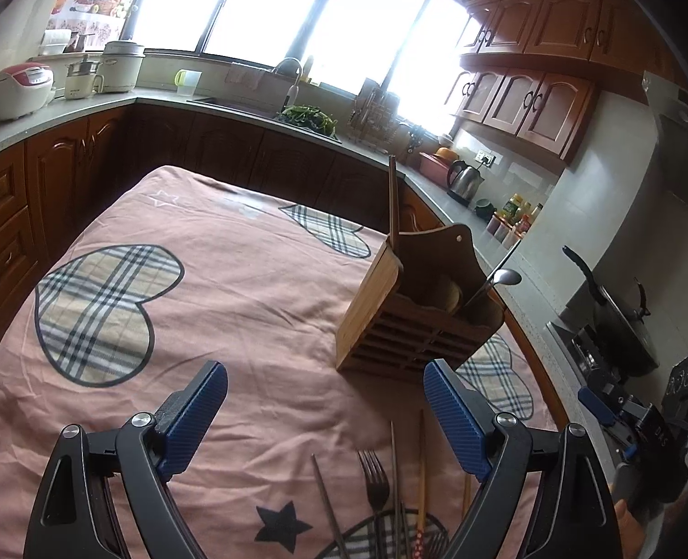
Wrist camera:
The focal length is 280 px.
[request] Work out how much farther the metal spoon seen at (496, 282) lies from the camera than the brown chopstick seen at (392, 197) does.
a. 4.5cm
b. 3.0cm
c. 6.5cm
d. 9.6cm
[reply] a
[request] Tell me how far into the scene the wooden utensil holder seen at (410, 320) sits, measured from the camera.
a. 26.0cm
b. 41.1cm
c. 16.5cm
[reply] a
[request] The pink cloth-covered table seen at (246, 284) to the brown chopstick seen at (392, 197), how far?
a. 20.5cm
b. 11.5cm
[reply] a
[request] Of the pink cloth-covered table seen at (246, 284) and the fork seen at (375, 489), which is a longer way from the camera?
a. the pink cloth-covered table
b. the fork
[reply] a
[request] What's the length of the vector from the fork seen at (375, 489) to the metal spoon seen at (496, 282)?
a. 54.5cm
b. 12.2cm
c. 25.8cm
d. 115.0cm
[reply] c
[request] Estimate how far the wooden utensil holder seen at (410, 320) lies from point (101, 345) in the physical scene.
a. 29.4cm
b. 7.9cm
c. 56.8cm
d. 15.3cm
[reply] a
